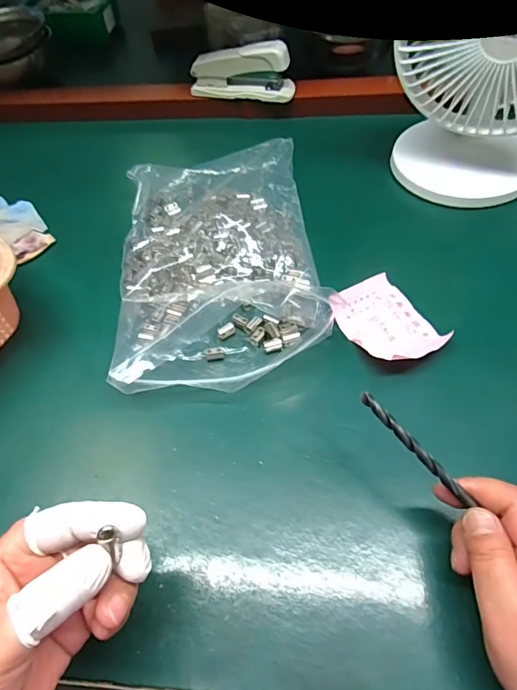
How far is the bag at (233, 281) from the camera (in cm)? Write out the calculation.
Opposite edges: (233, 152), (232, 392)
Actual span ~ 22.2 cm
Apparent span = sqrt((233 - 232)**2 + (392 - 152)**2) = 240 px
Focal length ~ 450 px
Distance from the camera = focal length * actual span / apparent span = 450 * 22.2 / 240 = 41.6 cm
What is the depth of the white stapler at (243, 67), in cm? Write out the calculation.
Opposite edges: (190, 87), (296, 87)
Actual span ~ 12.3 cm
Apparent span = 296 - 190 = 106 px
Distance from the camera = focal length * actual span / apparent span = 450 * 12.3 / 106 = 52.2 cm
